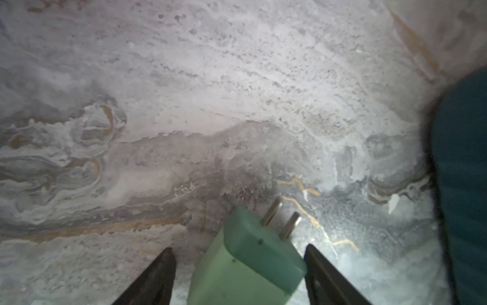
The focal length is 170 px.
How far should the hand move laterally to line up with the mint green plug near column 245, row 261?
Right: 0.2 cm
Along the viewing direction, how far away is the mint green plug near column 245, row 261?
7.3 cm
